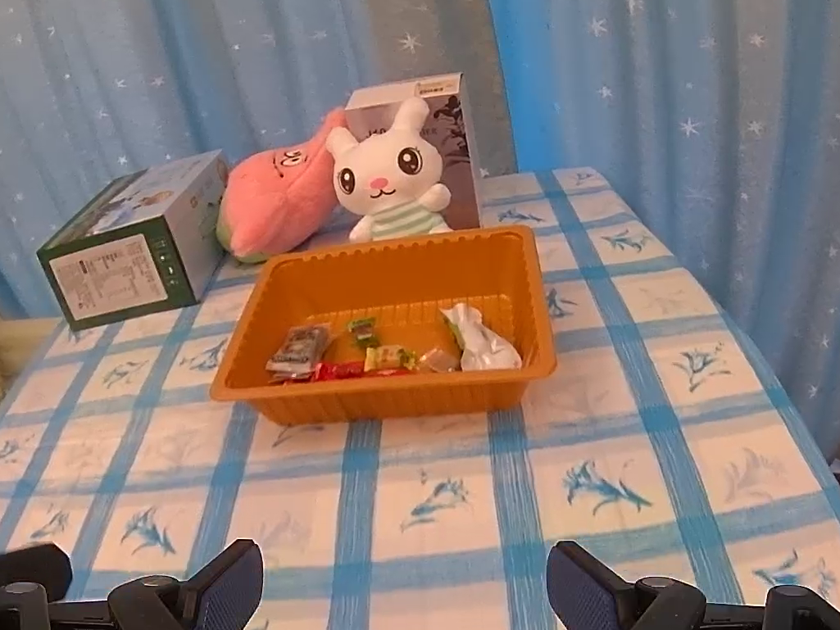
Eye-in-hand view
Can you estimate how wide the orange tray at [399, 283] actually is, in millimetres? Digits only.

271

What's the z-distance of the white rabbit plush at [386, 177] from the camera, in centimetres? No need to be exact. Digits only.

61

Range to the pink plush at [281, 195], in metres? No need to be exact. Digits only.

0.71

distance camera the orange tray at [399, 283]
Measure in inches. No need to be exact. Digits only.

24

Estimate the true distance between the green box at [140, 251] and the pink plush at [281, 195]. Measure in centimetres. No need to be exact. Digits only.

19

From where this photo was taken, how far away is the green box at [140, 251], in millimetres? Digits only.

677

